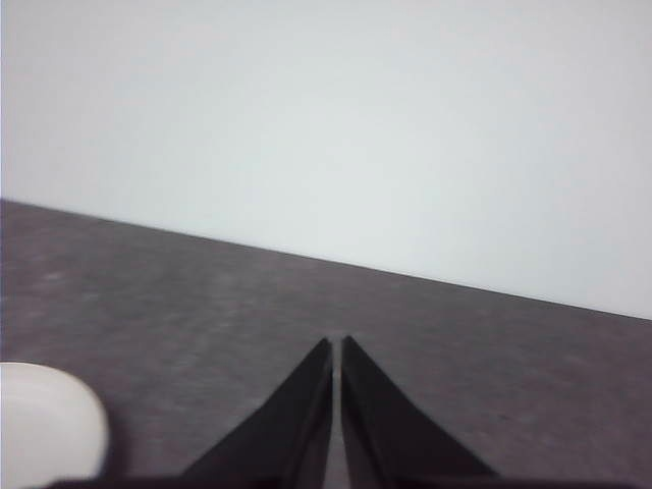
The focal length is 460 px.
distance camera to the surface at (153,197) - 78.9 centimetres.
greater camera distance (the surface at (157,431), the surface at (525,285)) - The surface at (525,285).
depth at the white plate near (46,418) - 40.0 centimetres.
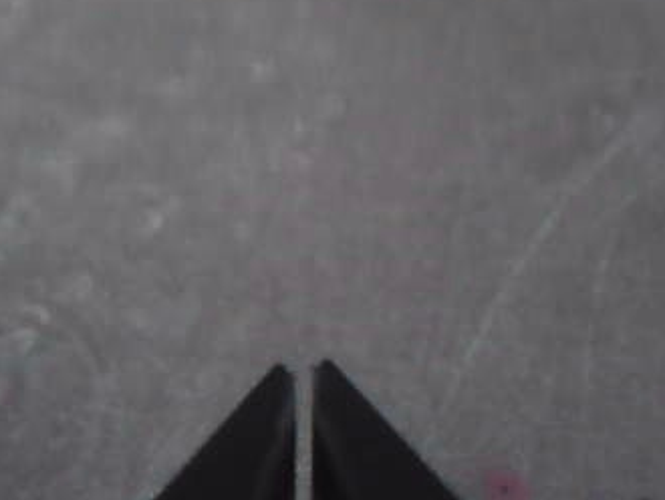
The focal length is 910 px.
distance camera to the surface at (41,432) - 26.9 centimetres.
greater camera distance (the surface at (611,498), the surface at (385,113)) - The surface at (385,113).
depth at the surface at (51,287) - 32.0 centimetres.
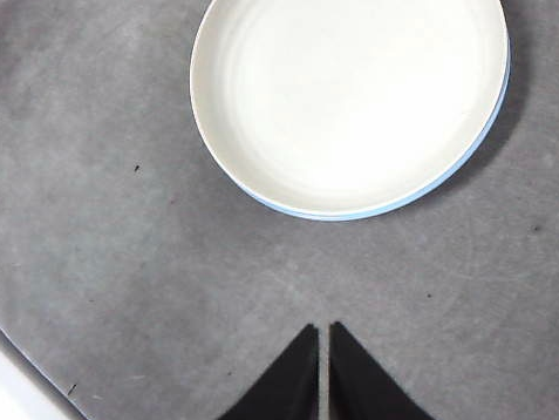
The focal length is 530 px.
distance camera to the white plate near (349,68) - 35.6 centimetres.
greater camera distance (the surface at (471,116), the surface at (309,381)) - The surface at (471,116).
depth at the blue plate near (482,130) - 28.9 centimetres.
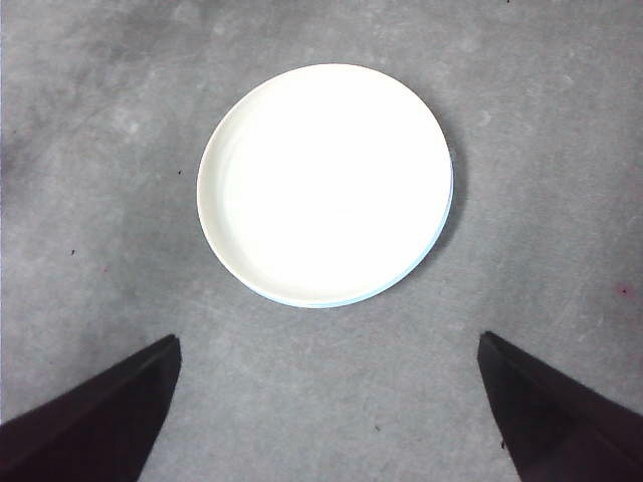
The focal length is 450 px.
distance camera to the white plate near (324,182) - 38.4 centimetres.
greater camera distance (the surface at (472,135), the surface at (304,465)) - The surface at (472,135).
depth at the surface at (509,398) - 10.4 centimetres.
